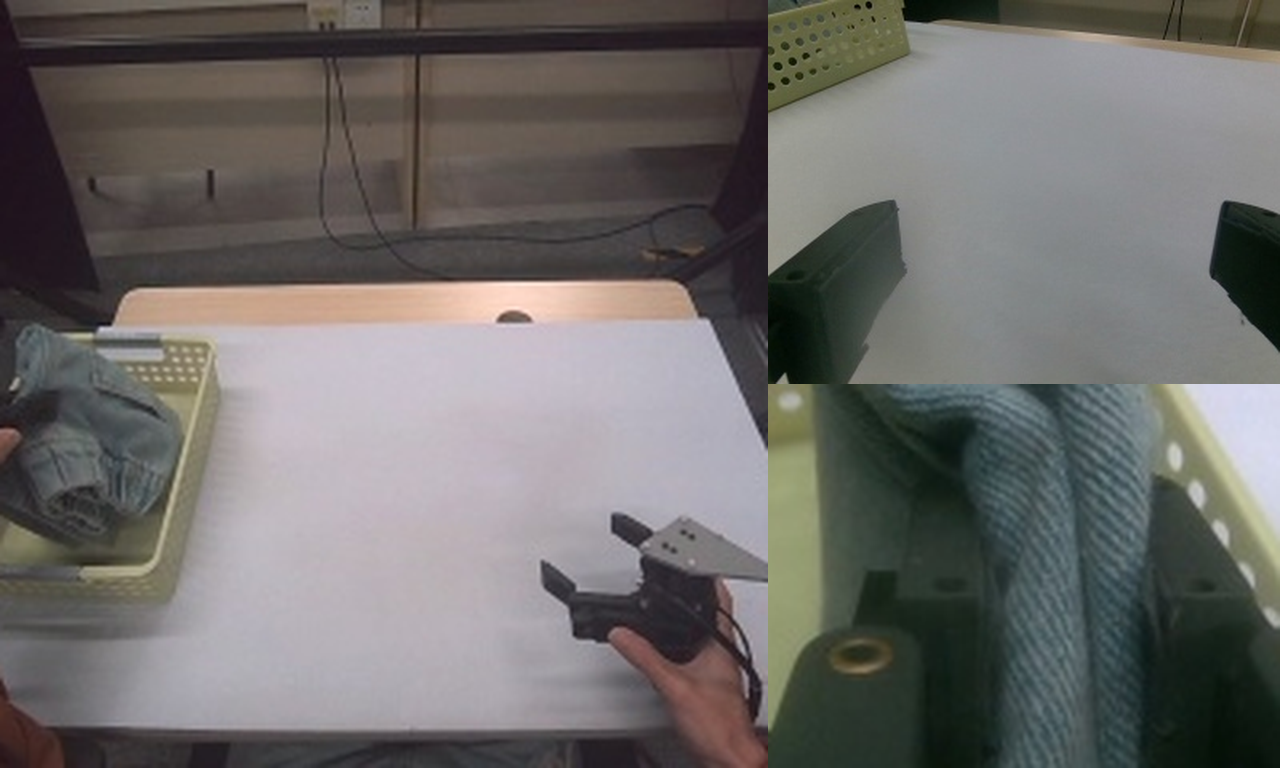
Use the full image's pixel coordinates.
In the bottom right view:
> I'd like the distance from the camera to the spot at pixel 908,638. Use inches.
about 2.9 inches
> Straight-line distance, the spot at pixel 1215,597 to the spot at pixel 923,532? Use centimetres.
about 3.2 centimetres
